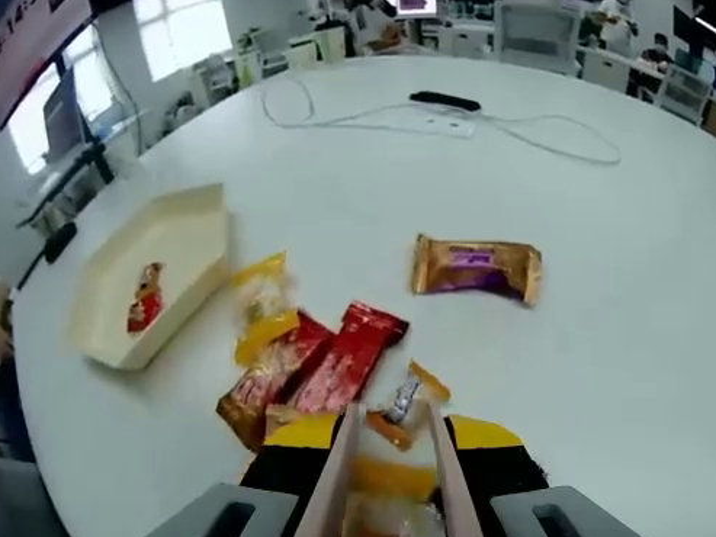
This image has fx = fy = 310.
What's the range from the camera to the yellow packet located at 262,305?
17.8 cm
Estimate the camera's range to the tray located at 186,227.
28.3 cm
depth of the yellow-wrapped snack located at 381,518
9.4 cm
how about the red packet located at 145,296, is it farther than 30 cm from the camera
No
